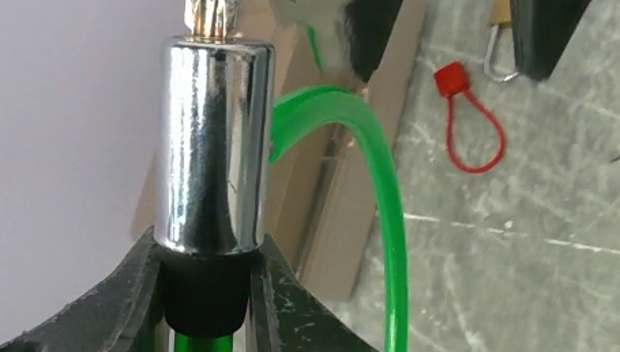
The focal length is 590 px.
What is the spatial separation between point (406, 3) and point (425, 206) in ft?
0.813

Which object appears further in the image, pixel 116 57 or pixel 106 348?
pixel 116 57

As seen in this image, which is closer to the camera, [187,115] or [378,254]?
[187,115]

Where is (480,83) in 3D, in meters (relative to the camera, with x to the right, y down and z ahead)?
(0.192, -0.105, 0.697)

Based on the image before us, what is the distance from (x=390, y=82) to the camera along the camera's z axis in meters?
0.716

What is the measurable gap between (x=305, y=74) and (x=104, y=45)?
301mm

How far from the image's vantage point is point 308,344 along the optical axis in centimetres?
7.9

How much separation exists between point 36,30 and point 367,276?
1.642ft

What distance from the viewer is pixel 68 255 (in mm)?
748

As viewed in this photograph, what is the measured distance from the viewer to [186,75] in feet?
0.329

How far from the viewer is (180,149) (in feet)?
0.342

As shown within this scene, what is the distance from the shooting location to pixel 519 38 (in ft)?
0.589

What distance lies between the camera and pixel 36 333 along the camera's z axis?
77mm

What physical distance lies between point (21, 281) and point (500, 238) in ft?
1.861

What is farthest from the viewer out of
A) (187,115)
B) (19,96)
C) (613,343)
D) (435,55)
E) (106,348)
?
(435,55)

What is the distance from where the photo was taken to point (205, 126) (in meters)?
0.102

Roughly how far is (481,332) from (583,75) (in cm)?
27.7

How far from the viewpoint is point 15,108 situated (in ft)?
2.225

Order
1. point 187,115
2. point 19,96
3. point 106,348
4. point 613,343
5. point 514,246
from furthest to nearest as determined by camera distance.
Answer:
point 19,96, point 514,246, point 613,343, point 187,115, point 106,348

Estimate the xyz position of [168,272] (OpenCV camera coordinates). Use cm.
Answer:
(-2.7, 1.9, 11.1)

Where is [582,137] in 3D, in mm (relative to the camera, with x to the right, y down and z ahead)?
(264, -38, 607)

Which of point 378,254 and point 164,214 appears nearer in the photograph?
point 164,214

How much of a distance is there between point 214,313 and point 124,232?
737mm
